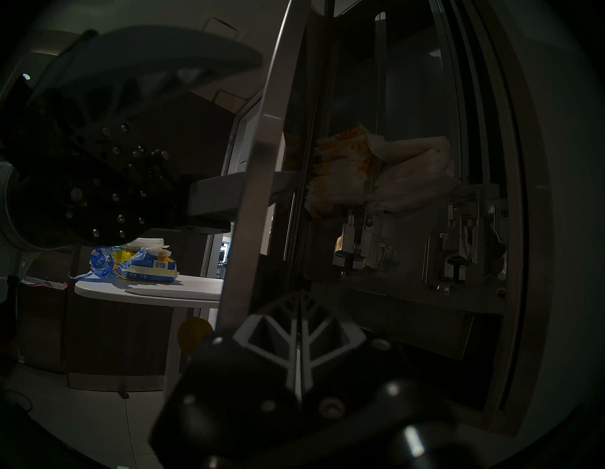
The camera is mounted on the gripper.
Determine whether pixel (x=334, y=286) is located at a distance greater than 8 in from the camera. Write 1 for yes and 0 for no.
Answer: 1
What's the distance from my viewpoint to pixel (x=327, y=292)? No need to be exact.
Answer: Approximately 32 cm
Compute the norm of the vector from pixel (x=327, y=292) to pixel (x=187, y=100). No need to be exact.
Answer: Approximately 209 cm
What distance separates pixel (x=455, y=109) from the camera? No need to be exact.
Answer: Approximately 24 cm
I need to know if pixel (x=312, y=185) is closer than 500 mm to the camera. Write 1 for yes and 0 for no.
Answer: 1
